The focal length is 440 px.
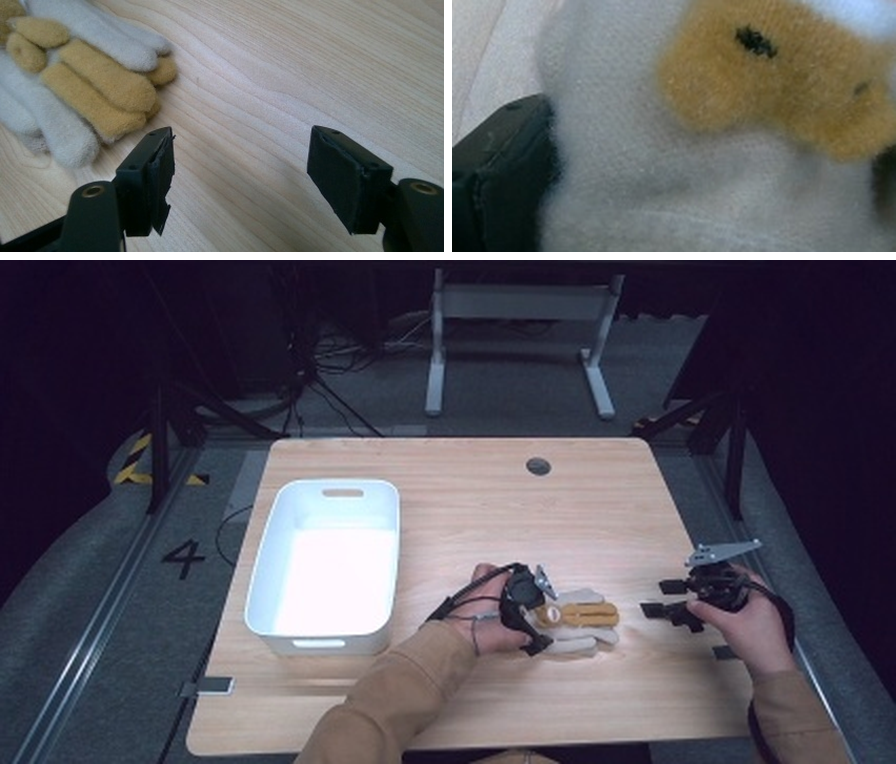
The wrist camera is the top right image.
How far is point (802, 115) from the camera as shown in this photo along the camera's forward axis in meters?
0.080

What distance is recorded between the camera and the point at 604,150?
8.2 centimetres

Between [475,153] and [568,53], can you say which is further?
[568,53]

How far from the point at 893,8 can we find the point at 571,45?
65mm

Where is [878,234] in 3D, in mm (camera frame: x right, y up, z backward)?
(40, -21, -83)

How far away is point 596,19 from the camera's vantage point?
0.093m

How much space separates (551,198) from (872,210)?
0.204 feet

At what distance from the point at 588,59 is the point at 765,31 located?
3.6cm

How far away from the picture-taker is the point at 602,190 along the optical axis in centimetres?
8.0

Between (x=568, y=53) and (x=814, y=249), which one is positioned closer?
(x=814, y=249)

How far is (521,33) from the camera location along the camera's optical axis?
0.119 m

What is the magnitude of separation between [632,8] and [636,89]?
19mm

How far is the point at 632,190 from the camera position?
78mm

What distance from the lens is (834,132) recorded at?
3.19 inches

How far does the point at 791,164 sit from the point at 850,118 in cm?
1.5

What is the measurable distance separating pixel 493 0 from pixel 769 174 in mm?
90

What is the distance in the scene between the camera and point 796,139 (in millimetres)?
81

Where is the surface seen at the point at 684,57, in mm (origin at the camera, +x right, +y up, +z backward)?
(2, 13, -80)

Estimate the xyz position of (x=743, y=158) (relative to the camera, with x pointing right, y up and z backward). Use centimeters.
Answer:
(1.3, -0.6, -7.8)

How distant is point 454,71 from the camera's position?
4.64 inches
